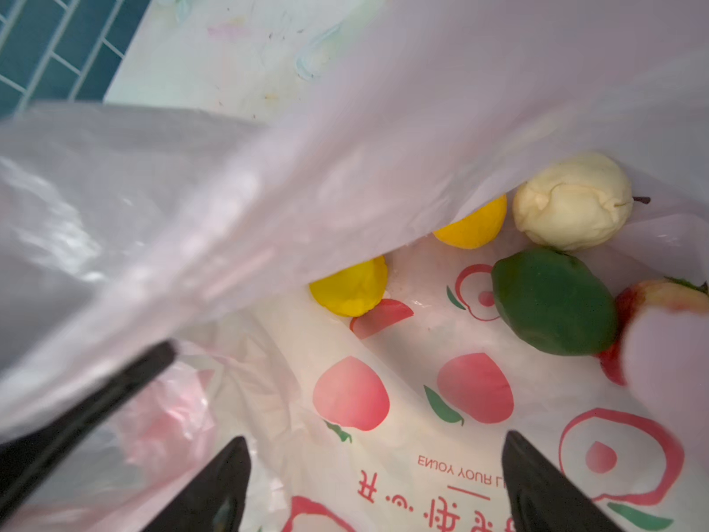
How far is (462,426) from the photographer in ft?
0.795

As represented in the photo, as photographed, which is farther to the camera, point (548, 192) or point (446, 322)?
point (446, 322)

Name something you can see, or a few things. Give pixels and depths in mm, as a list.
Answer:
- plastic bag [399, 415]: 258 mm

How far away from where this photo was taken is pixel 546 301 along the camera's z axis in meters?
0.195

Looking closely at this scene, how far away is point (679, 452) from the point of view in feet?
0.638

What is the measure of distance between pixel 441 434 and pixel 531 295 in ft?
0.433

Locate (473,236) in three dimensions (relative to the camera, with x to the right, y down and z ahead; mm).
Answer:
(97, -22, 238)

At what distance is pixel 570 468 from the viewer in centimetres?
21.3

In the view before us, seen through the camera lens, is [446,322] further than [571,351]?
Yes

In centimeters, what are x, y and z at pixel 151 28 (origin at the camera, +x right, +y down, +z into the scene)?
(-30.7, -33.7, 48.7)

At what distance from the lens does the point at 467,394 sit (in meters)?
0.246

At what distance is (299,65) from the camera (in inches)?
14.96

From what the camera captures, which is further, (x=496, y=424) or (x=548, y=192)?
(x=496, y=424)

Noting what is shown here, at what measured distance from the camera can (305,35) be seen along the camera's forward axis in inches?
15.20

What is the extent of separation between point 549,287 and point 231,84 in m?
0.433

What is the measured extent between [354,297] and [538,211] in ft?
0.492

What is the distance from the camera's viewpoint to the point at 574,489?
0.214 ft

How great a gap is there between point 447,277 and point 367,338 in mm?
92
